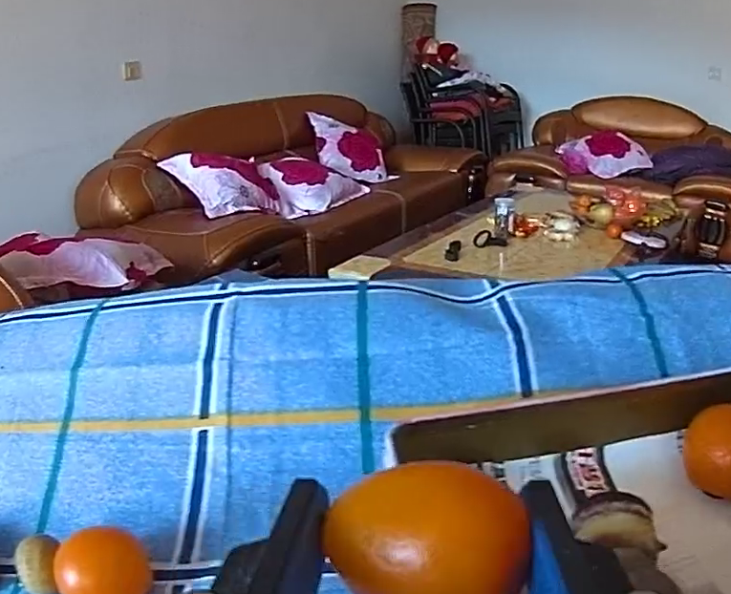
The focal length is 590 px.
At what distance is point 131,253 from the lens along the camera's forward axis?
1450 mm

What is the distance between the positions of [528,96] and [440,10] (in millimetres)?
969

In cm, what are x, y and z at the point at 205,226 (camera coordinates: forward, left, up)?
(198.4, 55.8, 24.9)

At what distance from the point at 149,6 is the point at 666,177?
2831 millimetres

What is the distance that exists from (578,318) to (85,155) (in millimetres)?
2502

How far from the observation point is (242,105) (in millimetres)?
2794

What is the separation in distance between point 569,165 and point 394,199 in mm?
1162

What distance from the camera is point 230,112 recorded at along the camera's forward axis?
271.2cm

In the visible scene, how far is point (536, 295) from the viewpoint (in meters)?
0.309

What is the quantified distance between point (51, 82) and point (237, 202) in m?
1.021

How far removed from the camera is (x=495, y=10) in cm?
387.9

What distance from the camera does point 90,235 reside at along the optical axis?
7.028 ft

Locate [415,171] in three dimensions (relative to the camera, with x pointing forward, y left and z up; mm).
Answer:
(3236, -271, 709)

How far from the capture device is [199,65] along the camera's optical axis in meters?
2.732

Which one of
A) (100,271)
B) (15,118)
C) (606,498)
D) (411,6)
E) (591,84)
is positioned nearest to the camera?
(606,498)

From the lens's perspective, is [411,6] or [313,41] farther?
[411,6]

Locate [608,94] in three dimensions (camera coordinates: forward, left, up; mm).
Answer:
(3665, -1653, 1454)

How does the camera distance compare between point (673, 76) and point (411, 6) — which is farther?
point (411, 6)

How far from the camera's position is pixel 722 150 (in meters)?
2.857

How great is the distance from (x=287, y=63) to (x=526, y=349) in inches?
130.68

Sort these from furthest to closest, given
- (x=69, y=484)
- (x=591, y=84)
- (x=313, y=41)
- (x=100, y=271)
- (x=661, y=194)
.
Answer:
(x=591, y=84) → (x=313, y=41) → (x=661, y=194) → (x=100, y=271) → (x=69, y=484)

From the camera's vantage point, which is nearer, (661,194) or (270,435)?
(270,435)

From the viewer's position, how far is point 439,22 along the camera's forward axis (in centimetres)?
411.7
